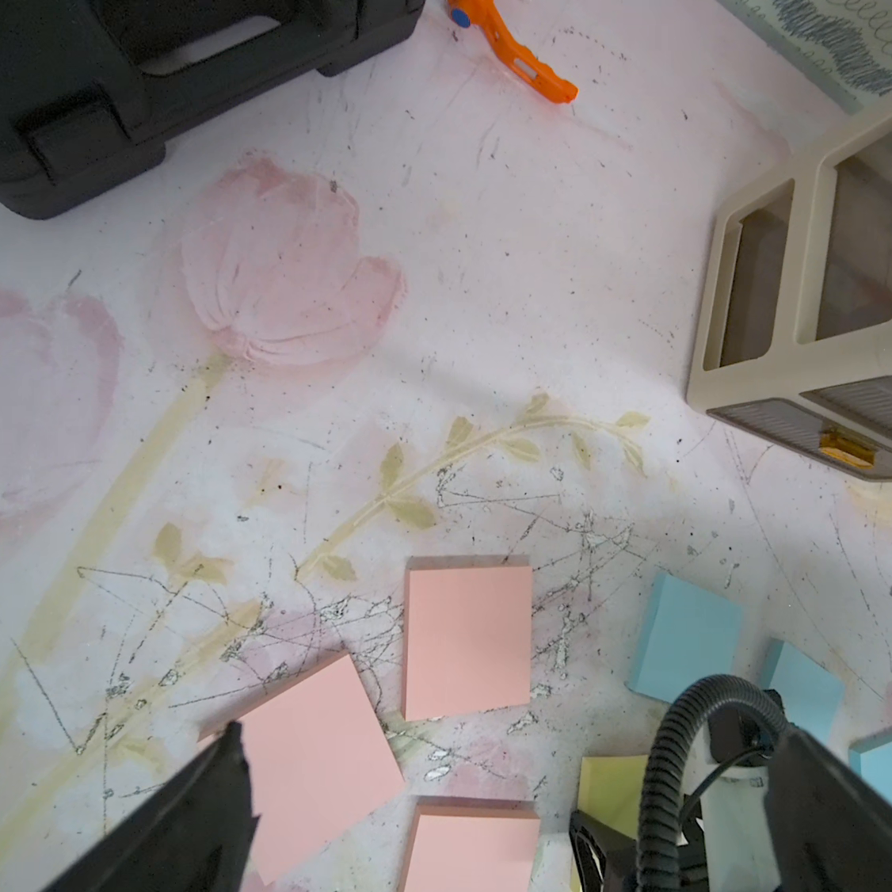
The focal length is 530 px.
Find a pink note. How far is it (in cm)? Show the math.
Location: (466, 605)
Edges: (405, 642), (531, 642)
Apparent size = 531 - 405 = 126 px
True size: about 7.5 cm
Depth = focal length * true size / apparent size = 530 * 7.5 / 126 = 31.5 cm
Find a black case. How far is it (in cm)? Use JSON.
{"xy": [23, 81], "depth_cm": 19.3}
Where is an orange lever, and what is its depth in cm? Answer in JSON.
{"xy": [508, 44], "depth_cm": 33.0}
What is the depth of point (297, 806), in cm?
26.7
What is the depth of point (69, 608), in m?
0.24
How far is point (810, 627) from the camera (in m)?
0.43
